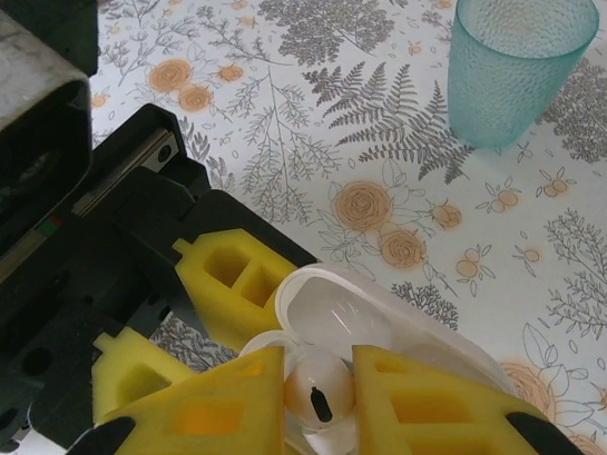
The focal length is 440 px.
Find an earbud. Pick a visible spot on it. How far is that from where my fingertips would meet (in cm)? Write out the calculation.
Where the fingertips would meet: at (318, 367), depth ≈ 9.3 cm
Earbud: at (314, 392), depth ≈ 8.5 cm
Forward = object depth - fingertip depth = 8.5 - 9.3 = -0.8 cm
Right of the fingertips ≈ -0.1 cm
Down from the fingertips ≈ 0.2 cm
Total distance = √(forward² + right² + down²) = √((-0.8)² + (-0.1)² + 0.2²) = 0.8 cm
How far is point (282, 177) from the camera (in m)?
0.323
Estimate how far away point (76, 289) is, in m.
0.111
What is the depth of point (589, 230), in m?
0.280
